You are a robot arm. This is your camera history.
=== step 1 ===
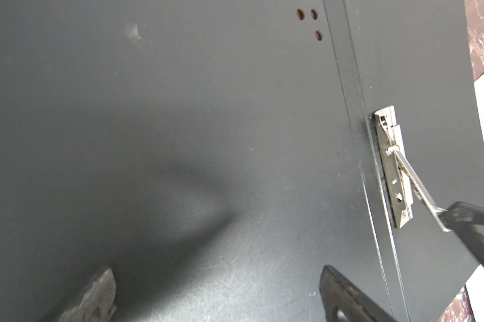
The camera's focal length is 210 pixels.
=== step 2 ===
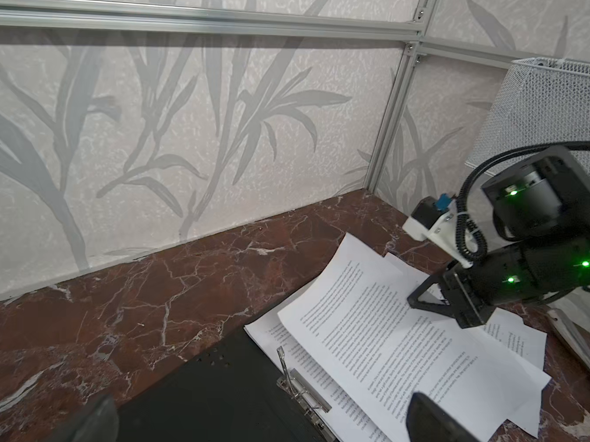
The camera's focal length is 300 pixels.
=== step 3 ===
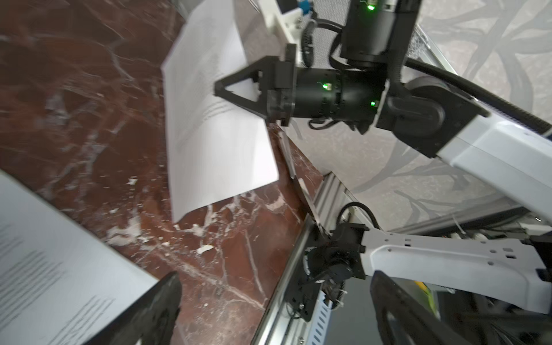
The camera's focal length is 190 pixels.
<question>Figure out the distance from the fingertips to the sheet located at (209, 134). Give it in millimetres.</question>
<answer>~204 millimeters.</answer>
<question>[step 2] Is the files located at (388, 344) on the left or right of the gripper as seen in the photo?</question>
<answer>Right.</answer>
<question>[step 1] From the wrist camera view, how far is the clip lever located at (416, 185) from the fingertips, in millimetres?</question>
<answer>~187 millimeters.</answer>
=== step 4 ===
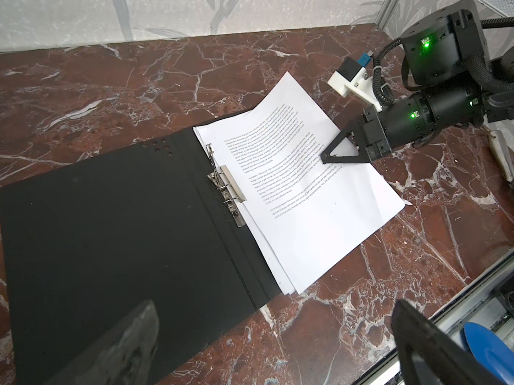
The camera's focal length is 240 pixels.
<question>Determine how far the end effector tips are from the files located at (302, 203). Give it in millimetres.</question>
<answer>~311 millimeters.</answer>
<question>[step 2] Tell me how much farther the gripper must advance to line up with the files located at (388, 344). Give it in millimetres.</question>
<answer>~265 millimeters.</answer>
